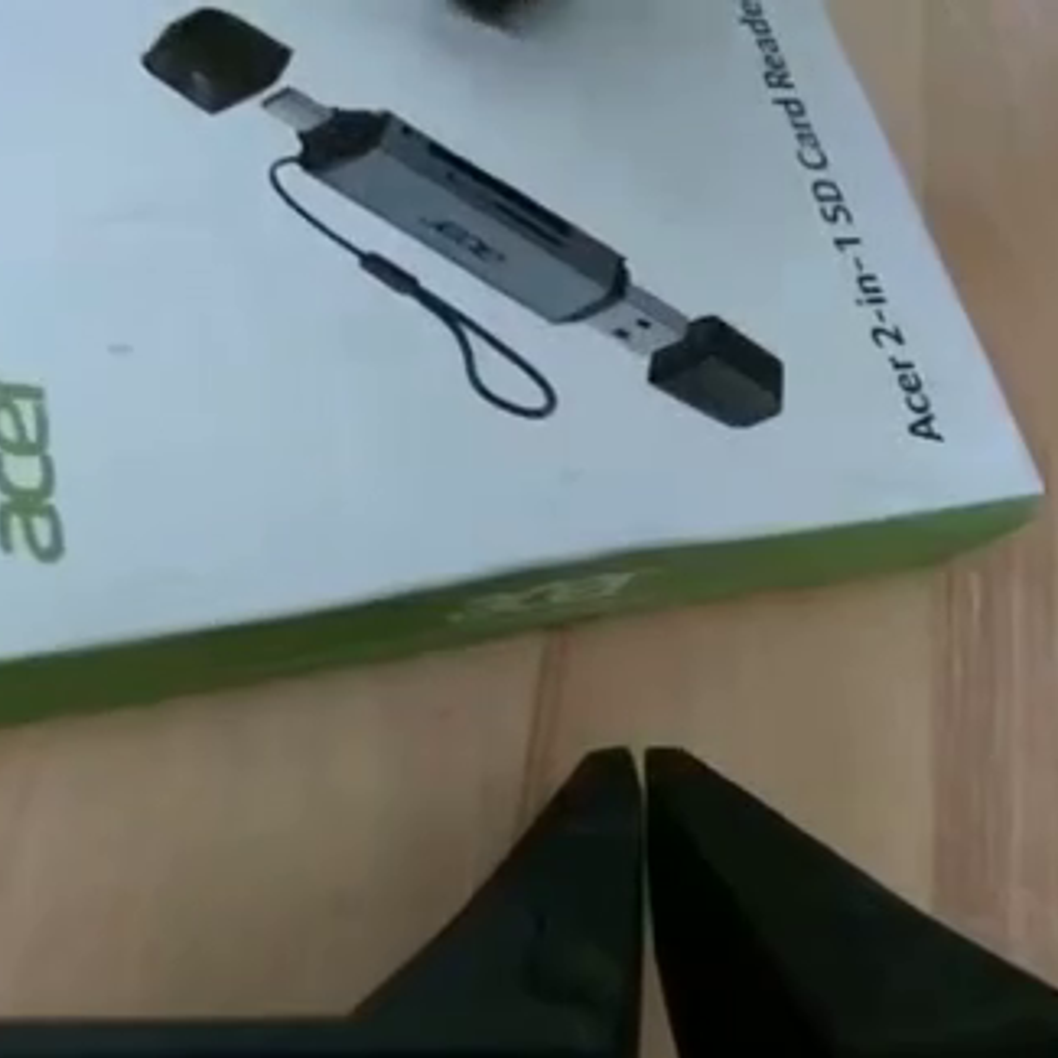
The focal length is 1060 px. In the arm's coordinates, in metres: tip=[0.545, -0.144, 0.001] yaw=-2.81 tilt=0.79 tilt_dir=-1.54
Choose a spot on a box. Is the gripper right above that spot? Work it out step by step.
Box: pixel (222, 493)
Spot straight below the gripper: (624, 785)
Offset right in the picture ≈ -0.043 m
Offset up in the picture ≈ 0.021 m
Picture right, in the arm's axes = (cos(yaw), sin(yaw)) = (cos(-2.81), sin(-2.81)) = (-0.946, -0.326)
Picture up, in the arm's axes = (-sin(yaw), cos(yaw)) = (0.326, -0.946)
Move = offset right * picture right + offset up * picture up = -0.043 * (-0.946, -0.326) + 0.021 * (0.326, -0.946) = (0.048, -0.006) m
New position = tip + move = (0.545, -0.144) + (0.048, -0.006) = (0.593, -0.150) m
Length of the move = sqrt(0.048^2 + (-0.006)^2) = 0.048 m
Lined up (within 0.02 m)? 0.048 >= 0.02, so no
